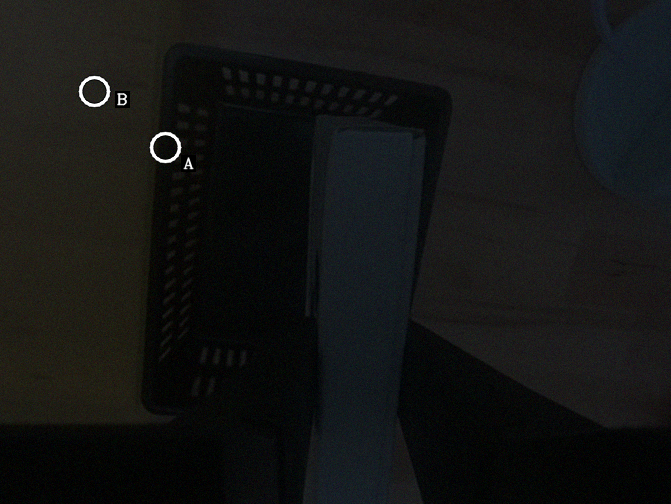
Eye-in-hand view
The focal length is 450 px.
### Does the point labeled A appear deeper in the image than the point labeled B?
No

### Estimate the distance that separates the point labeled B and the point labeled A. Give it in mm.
77 millimeters

